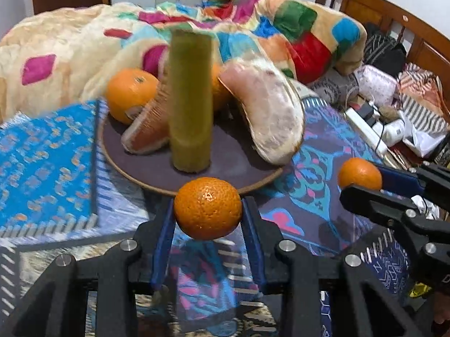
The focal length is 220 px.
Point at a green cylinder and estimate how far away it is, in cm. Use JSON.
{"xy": [190, 49], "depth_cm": 14.2}
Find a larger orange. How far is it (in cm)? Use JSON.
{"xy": [207, 205], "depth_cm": 10.4}
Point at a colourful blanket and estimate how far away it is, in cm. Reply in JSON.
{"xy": [57, 59], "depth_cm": 40.1}
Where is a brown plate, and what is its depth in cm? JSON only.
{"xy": [235, 162], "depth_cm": 20.0}
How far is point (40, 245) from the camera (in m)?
0.127
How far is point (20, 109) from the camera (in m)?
0.369
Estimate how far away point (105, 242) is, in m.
0.141
